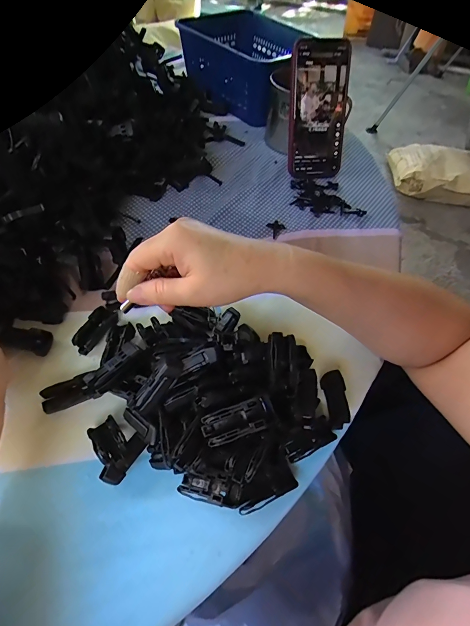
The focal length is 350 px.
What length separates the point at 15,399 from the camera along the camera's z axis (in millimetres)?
283

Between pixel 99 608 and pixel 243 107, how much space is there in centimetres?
65.7

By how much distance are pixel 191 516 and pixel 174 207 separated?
354 millimetres

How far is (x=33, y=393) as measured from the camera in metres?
0.288

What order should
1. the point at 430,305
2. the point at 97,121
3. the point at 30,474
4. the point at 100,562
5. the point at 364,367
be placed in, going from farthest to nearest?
1. the point at 97,121
2. the point at 364,367
3. the point at 430,305
4. the point at 30,474
5. the point at 100,562

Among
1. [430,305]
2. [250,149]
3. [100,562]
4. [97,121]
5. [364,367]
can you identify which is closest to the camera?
[100,562]

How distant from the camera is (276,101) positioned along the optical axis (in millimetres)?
508

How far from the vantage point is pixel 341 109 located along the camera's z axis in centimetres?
47.2

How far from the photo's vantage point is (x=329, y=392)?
292 mm

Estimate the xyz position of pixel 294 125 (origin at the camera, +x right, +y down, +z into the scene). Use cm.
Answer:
(8.1, -25.6, 47.4)

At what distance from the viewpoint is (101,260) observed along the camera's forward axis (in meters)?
0.372

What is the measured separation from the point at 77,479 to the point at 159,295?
14.9cm

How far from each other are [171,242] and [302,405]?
153 millimetres

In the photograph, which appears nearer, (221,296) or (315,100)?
(221,296)

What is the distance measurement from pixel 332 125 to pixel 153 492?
0.495 meters

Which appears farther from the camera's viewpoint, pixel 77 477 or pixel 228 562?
pixel 77 477

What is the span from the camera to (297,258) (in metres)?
0.256

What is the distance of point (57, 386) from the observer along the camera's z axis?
0.280 m

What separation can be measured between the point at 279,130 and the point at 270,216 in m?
0.170

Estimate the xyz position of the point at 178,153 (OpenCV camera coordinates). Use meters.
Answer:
(-0.076, -0.216, 0.469)

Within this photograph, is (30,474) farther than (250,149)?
No

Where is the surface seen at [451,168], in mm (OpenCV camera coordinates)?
(1212, -812, 1936)

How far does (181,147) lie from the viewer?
1.539 feet
